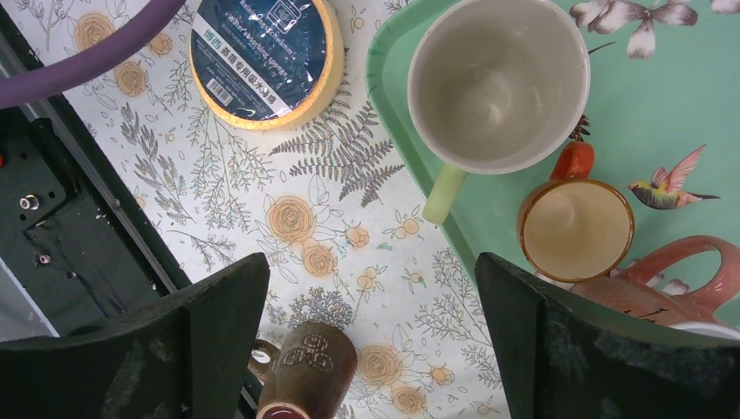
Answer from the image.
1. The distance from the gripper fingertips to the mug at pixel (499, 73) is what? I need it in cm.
Approx. 18.3 centimeters.
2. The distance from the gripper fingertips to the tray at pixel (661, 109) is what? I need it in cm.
Approx. 24.0 centimeters.
